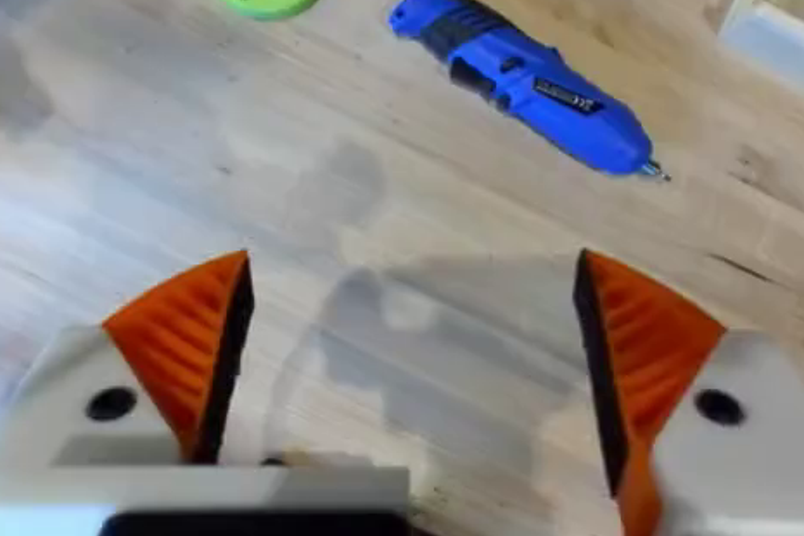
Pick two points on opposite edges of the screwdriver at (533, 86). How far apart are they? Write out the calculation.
True size ~ 5.5 cm
Opposite edges: (513, 118), (557, 50)
Size in the image = sqrt((557 - 513)**2 + (118 - 50)**2) = 81 px
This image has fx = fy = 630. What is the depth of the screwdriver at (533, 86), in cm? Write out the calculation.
Distance from the camera = focal length * true size / size in the image = 630 * 5.5 / 81 = 42.8 cm
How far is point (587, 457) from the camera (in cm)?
46.6
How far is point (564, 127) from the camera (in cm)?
43.3
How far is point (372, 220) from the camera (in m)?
0.463
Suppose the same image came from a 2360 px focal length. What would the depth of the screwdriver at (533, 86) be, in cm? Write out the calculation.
Distance from the camera = focal length * true size / size in the image = 2360 * 5.5 / 81 = 160.2 cm
